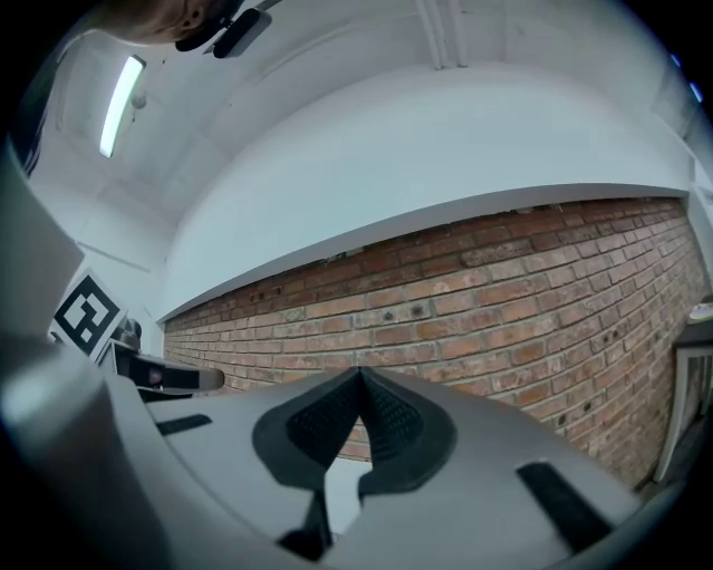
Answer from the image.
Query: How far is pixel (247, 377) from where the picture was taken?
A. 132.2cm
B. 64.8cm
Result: B.
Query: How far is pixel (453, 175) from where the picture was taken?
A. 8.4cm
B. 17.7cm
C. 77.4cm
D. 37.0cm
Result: D.
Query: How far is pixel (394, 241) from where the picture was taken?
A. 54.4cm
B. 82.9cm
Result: A.
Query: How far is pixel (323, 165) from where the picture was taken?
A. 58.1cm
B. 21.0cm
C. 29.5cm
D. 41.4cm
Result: A.
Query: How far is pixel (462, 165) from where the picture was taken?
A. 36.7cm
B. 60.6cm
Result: A.
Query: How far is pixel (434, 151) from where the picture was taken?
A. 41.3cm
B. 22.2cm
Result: A.
